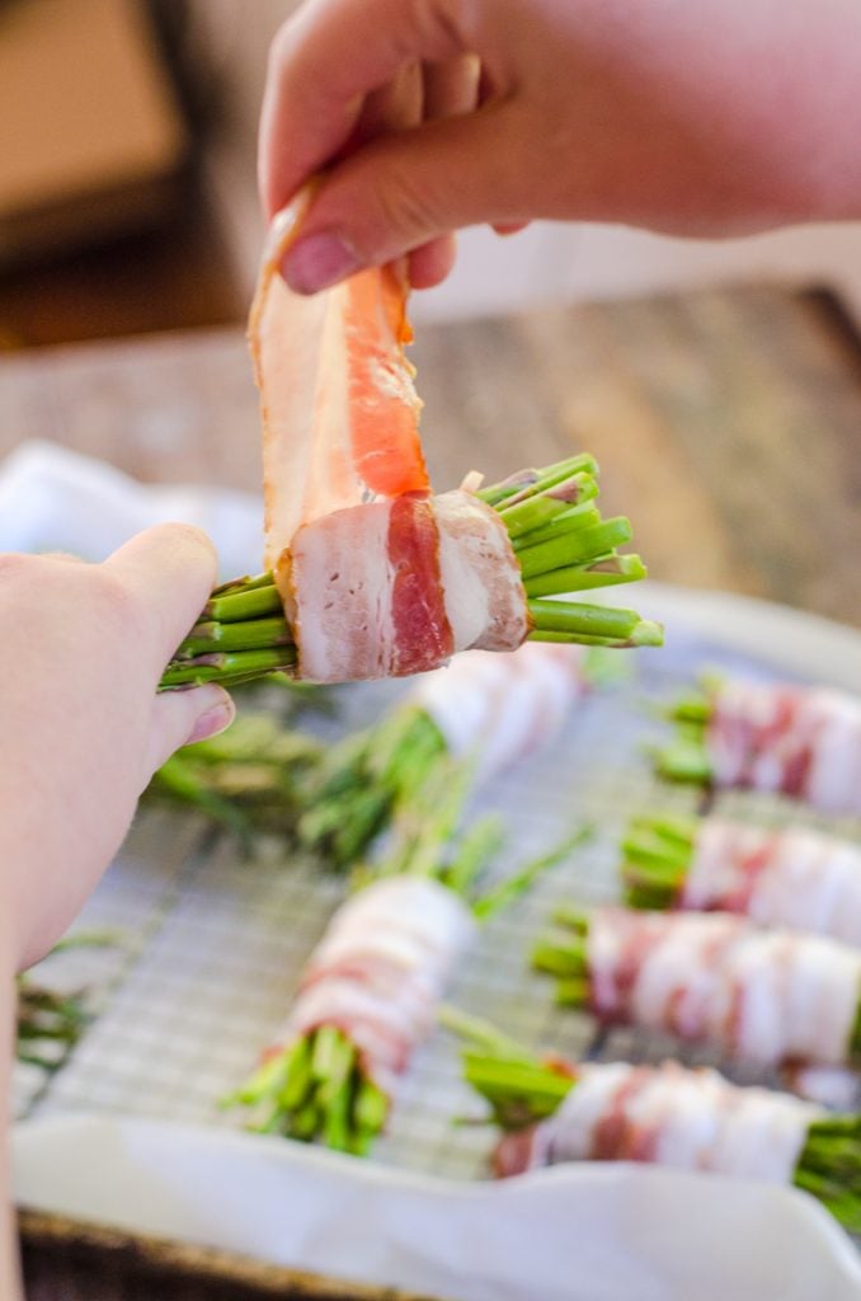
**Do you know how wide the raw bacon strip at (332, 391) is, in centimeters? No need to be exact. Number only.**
4

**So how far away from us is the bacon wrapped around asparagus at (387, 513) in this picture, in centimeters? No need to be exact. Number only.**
52

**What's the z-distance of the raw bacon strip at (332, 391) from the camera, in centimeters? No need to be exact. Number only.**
57

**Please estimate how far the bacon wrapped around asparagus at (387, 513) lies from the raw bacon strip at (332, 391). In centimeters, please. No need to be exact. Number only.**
6

